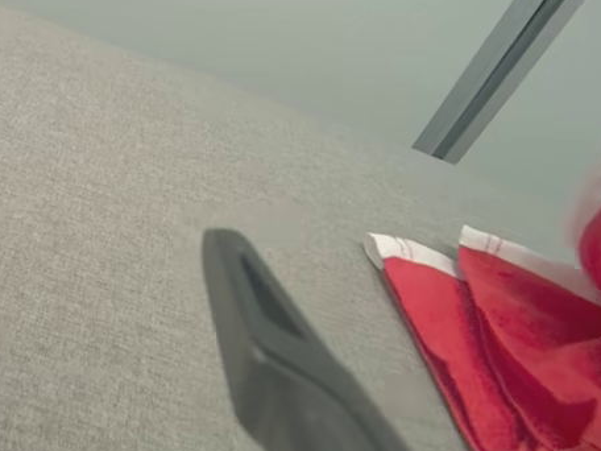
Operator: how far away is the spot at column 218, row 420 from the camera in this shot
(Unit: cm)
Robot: about 22.0 centimeters
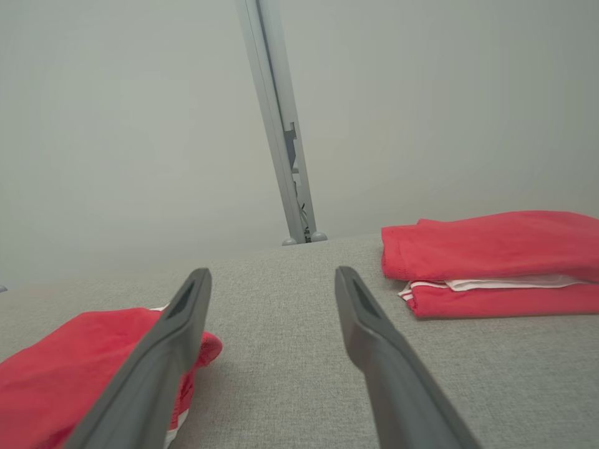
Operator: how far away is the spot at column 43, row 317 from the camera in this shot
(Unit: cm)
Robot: about 40.1 centimeters
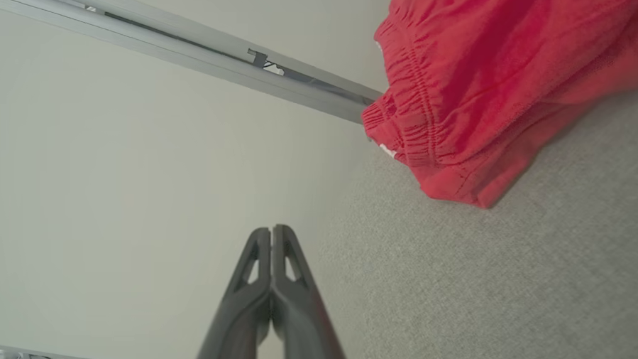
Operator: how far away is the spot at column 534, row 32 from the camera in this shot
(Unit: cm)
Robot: about 16.0 centimeters
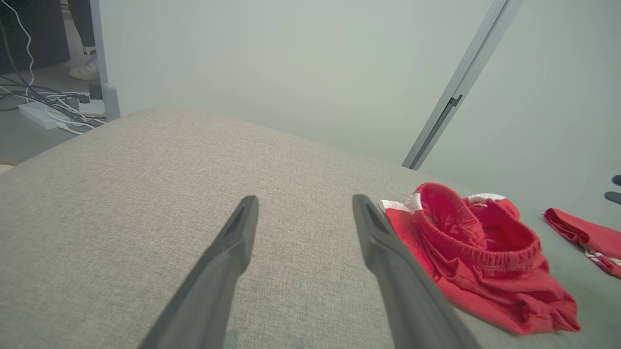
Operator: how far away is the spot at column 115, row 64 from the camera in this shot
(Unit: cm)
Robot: about 64.7 centimeters
